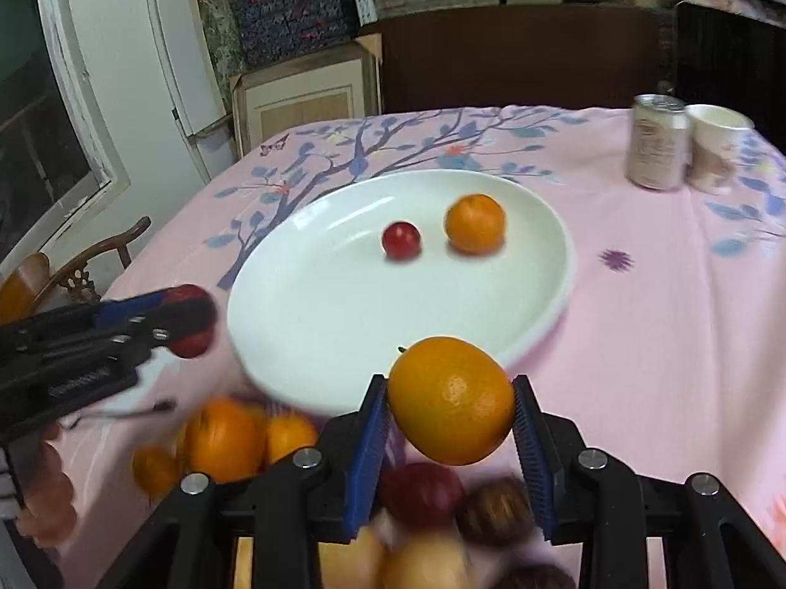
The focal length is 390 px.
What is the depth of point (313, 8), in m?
1.042
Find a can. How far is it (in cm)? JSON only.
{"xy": [660, 138], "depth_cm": 31.4}
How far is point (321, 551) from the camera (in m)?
0.132
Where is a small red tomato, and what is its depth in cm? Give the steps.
Pixel: (402, 241)
Endpoints: (401, 221), (401, 260)
Apparent size = 260 - 221 = 39 px
Actual size ≈ 3.1 cm
Distance from the camera = focal length × actual size / apparent size = 390 × 3.1 / 39 = 31.0 cm
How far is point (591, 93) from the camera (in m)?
0.946
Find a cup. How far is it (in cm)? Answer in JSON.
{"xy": [719, 130], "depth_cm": 28.8}
